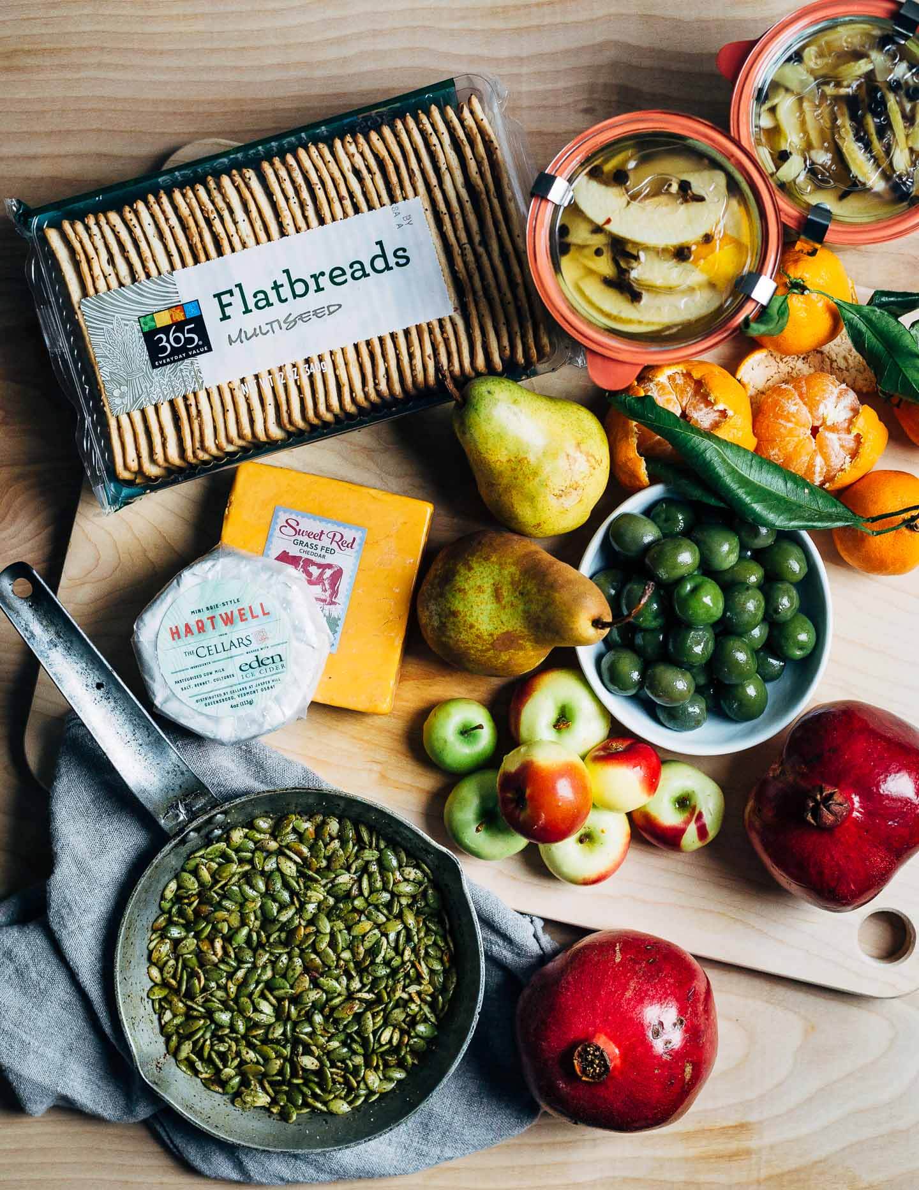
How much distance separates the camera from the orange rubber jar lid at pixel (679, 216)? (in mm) 521 millimetres.
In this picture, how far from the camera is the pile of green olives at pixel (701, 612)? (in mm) 533 millimetres.
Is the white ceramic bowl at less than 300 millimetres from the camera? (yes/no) No.
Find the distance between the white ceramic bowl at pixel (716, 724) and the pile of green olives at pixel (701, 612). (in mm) 59 millimetres.
